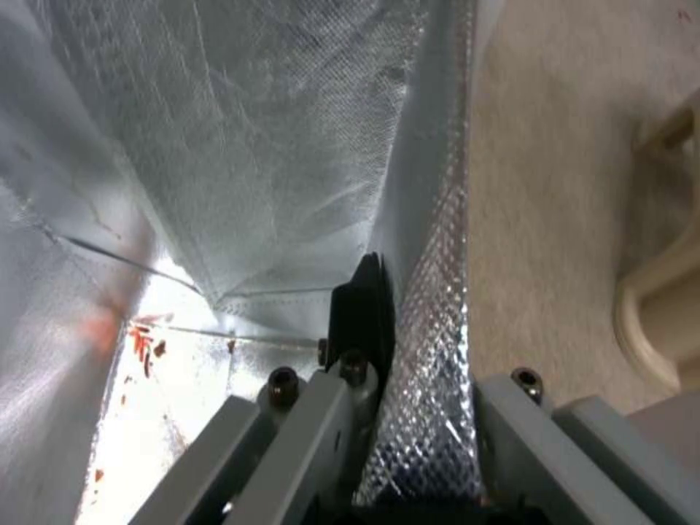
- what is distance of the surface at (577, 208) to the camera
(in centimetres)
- The surface at (577, 208) sits about 47.4 cm away.
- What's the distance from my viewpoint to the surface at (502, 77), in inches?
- I'd say 22.6 in.
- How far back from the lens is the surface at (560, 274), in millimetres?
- I'd say 418 mm.
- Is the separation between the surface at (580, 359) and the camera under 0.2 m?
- No.
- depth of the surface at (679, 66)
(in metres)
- It's about 0.714 m away.
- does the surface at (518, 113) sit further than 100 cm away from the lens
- No.
